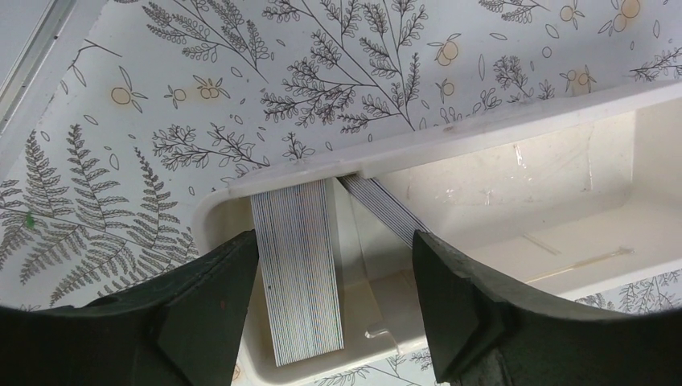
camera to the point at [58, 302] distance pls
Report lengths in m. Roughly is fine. 0.19
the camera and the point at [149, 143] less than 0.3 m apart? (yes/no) yes
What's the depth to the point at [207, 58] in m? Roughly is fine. 0.17
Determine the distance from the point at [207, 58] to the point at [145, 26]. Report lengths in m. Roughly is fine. 0.03
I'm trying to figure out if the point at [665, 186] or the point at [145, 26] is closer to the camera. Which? point at [145, 26]
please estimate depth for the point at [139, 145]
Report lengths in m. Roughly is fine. 0.18
